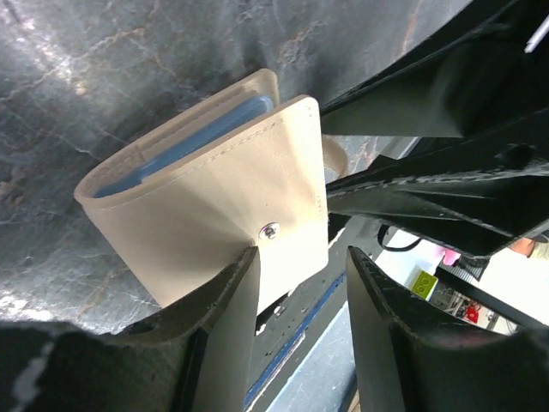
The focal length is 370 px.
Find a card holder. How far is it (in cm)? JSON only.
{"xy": [236, 197], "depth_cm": 12.3}
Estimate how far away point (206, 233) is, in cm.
12.6
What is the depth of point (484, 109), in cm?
15.9
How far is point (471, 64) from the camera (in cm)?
14.3
